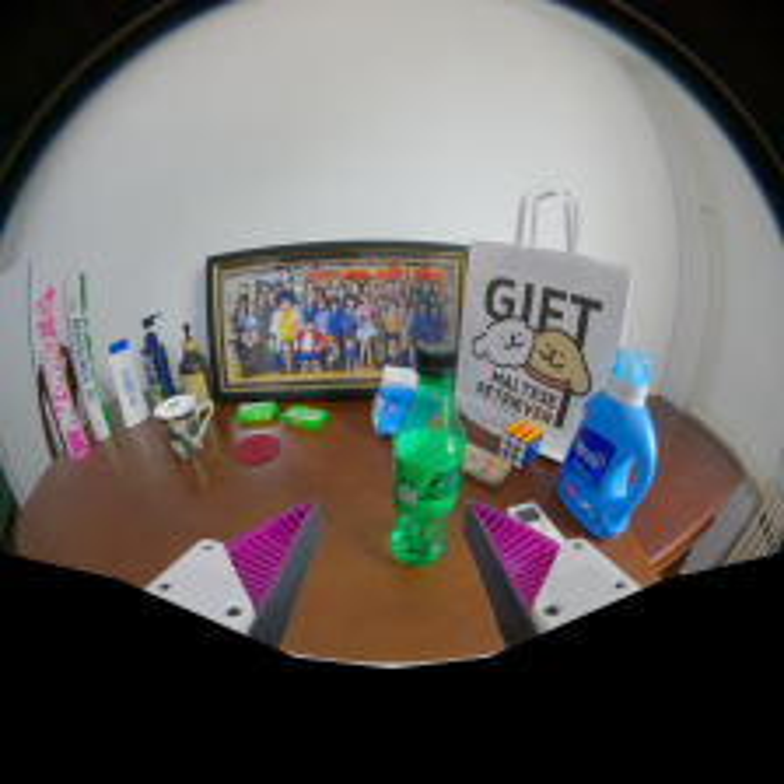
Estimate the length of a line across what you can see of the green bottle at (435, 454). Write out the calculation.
Physical span ≈ 5.9 cm
Opposite edges: (393, 453), (463, 456)
Span in pixels = √((463 - 393)² + (456 - 453)²) = 70 px
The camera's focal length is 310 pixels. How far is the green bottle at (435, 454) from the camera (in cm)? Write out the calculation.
Distance = focal length × physical span / span in pixels = 310 × 5.9 / 70 = 26.1 cm
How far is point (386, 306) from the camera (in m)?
0.659
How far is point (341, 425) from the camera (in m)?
0.598
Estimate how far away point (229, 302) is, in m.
0.616
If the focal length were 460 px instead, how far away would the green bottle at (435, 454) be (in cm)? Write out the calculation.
Distance = focal length × physical span / span in pixels = 460 × 5.9 / 70 = 38.8 cm
